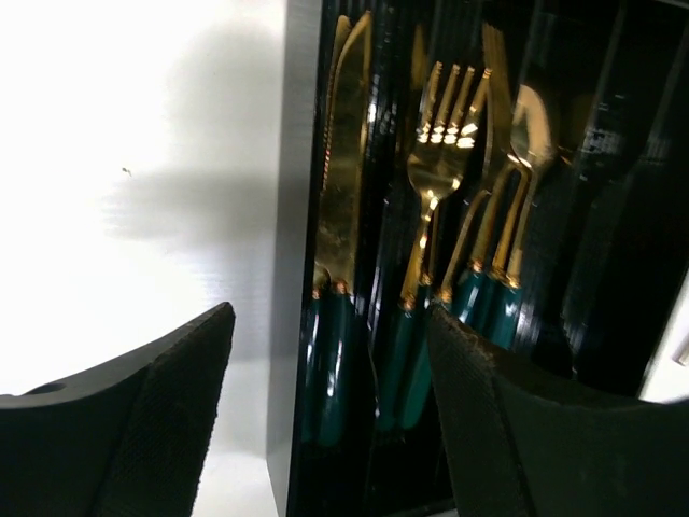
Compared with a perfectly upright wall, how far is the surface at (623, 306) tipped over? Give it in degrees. about 5°
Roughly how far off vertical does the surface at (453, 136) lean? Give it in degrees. about 73°
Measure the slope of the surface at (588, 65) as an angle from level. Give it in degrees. about 34°
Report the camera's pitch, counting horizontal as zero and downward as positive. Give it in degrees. about 62°
